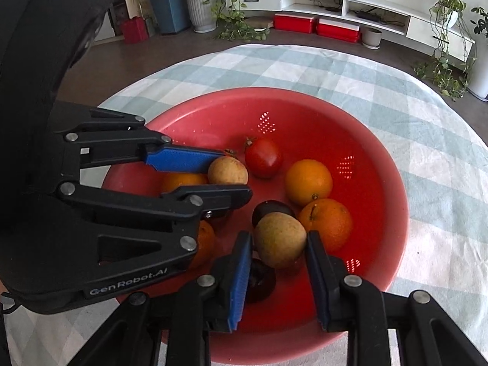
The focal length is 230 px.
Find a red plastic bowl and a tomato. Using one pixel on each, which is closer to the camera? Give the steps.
Red plastic bowl: at (279, 328), depth ≈ 8.5 cm
Tomato: at (262, 154), depth ≈ 18.4 cm
Comparison: 8.5 < 18.4
Answer: red plastic bowl
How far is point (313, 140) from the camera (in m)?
0.189
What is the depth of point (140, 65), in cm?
152.2
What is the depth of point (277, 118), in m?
0.197
